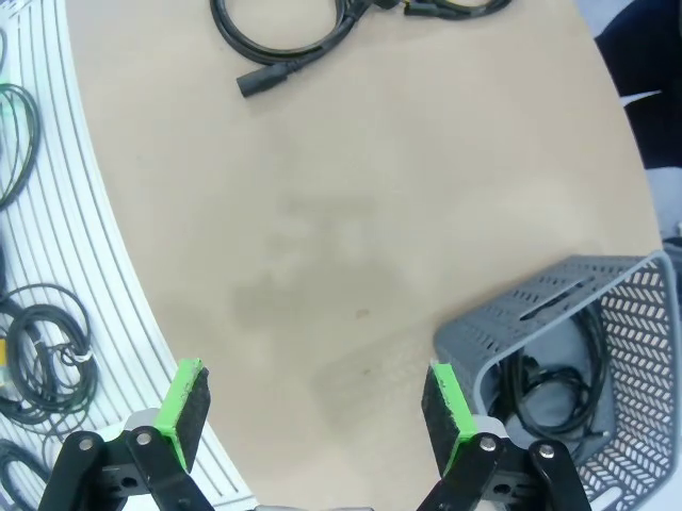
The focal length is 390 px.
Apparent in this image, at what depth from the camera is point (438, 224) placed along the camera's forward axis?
0.362m

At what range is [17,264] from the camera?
466mm

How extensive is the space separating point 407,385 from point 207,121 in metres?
0.325

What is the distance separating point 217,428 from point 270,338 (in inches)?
4.60

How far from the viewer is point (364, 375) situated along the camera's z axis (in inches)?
14.55

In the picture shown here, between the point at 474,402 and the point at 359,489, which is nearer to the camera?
the point at 474,402

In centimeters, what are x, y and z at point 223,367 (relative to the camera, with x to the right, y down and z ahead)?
(-11.5, 10.1, 35.8)

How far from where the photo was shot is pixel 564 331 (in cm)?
37.9

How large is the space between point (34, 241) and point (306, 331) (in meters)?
0.466

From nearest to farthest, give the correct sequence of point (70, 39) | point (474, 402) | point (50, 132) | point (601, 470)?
point (474, 402) < point (70, 39) < point (601, 470) < point (50, 132)

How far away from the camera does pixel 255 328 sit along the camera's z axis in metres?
0.357

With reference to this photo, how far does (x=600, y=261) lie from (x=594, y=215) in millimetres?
91

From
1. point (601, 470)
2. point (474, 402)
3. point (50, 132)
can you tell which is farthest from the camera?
point (50, 132)

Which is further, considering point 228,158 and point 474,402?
point 228,158

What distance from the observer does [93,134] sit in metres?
0.327

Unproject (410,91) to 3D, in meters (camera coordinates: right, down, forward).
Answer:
(0.068, -0.169, 0.349)

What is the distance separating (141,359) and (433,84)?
0.513m

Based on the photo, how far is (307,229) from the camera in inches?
13.90

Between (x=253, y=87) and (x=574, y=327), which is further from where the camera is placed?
(x=574, y=327)

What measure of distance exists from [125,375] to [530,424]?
0.531 meters

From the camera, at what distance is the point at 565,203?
37.2 cm

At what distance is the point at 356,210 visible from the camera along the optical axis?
0.355 meters

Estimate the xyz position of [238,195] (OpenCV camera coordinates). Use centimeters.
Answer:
(-9.5, -6.4, 34.5)
